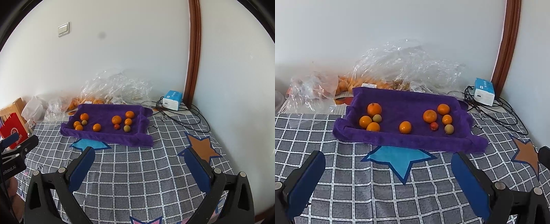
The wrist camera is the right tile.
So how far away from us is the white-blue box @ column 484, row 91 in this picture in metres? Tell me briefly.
About 0.592 meters from the camera.
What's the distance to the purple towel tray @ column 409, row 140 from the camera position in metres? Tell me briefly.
Somewhere near 0.369 meters.
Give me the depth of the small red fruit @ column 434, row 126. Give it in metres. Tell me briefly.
Depth: 0.432 meters.
